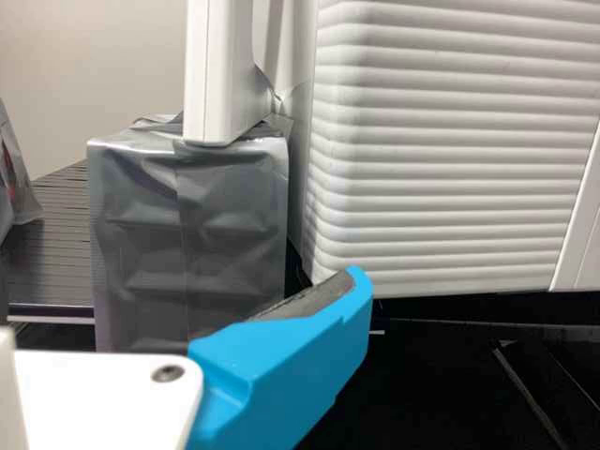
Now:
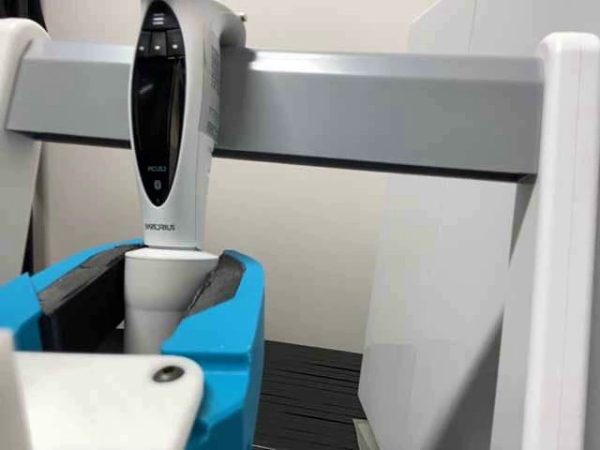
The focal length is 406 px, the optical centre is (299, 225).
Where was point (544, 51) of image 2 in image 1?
out of view
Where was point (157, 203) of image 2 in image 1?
out of view
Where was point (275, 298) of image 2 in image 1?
hidden
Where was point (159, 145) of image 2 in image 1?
out of view
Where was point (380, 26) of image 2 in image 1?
out of view
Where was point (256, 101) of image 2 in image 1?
out of view
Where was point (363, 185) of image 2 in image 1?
out of view
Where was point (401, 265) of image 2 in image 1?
out of view
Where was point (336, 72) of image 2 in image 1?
out of view
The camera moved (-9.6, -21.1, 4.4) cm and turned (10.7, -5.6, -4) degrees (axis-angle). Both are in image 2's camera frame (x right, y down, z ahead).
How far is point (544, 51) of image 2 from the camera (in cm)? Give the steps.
In image 1: out of view, so can't triangulate
Estimated depth ≈ 16.9 cm
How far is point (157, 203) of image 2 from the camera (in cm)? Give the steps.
In image 1: out of view, so can't triangulate
Estimated depth ≈ 12.1 cm
